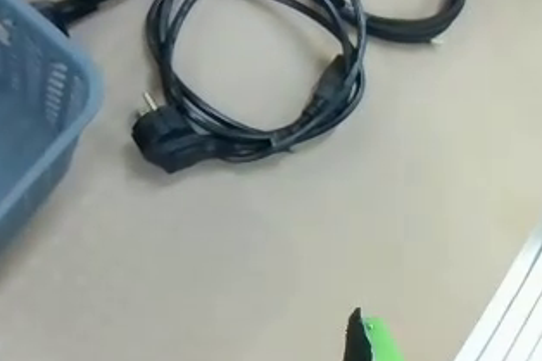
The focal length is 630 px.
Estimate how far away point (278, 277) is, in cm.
41.8
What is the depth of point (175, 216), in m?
0.413
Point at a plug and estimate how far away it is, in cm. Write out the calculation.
Pixel: (166, 139)
Edges: (150, 161), (185, 120)
Apparent size = sqrt((185 - 150)^2 + (161 - 120)^2) = 54 px
Physical size ≈ 3.4 cm
Depth = focal length * physical size / apparent size = 630 * 3.4 / 54 = 39.7 cm
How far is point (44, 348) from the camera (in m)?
0.382
